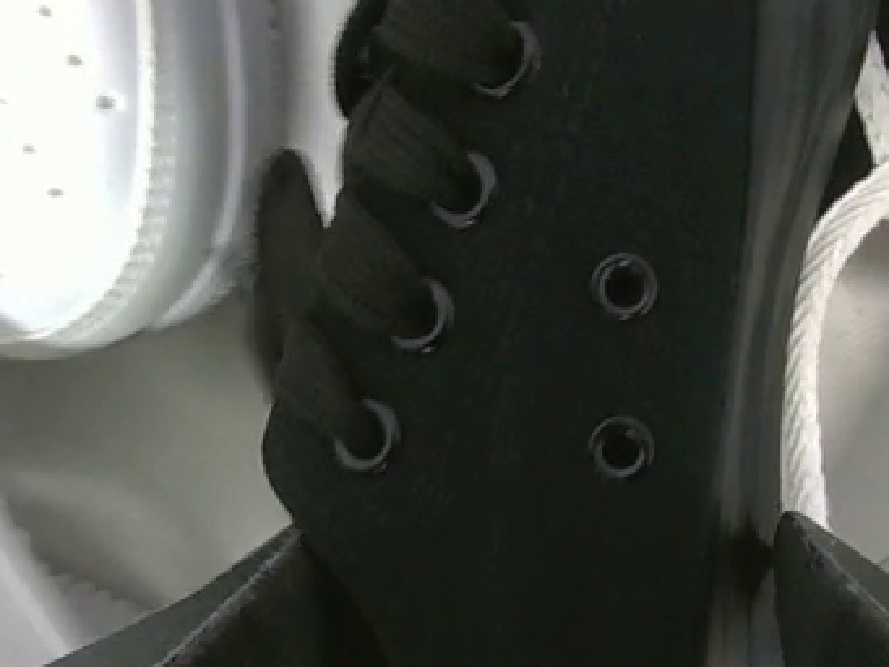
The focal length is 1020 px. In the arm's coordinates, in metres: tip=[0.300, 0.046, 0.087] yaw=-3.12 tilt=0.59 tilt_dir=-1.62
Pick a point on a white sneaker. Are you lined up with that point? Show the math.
White sneaker: at (6, 29)
Going straight down, the gripper lands at: (547, 537)
Gap right in the picture ~ -0.076 m
Gap up in the picture ~ 0.073 m
Picture right, in the arm's axes = (cos(yaw), sin(yaw)) = (cos(-3.12), sin(-3.12)) = (-1.000, -0.022)
Picture up, in the arm's axes = (-sin(yaw), cos(yaw)) = (0.022, -1.000)
Move = gap right * picture right + gap up * picture up = -0.076 * (-1.000, -0.022) + 0.073 * (0.022, -1.000) = (0.078, -0.071) m
Goal = tip + move = (0.300, 0.046) + (0.078, -0.071) = (0.378, -0.025) m
Distance to move = sqrt(0.078**2 + (-0.071)**2) = 0.105 m
Lined up (within 0.02 m)? 0.105 >= 0.02, so no
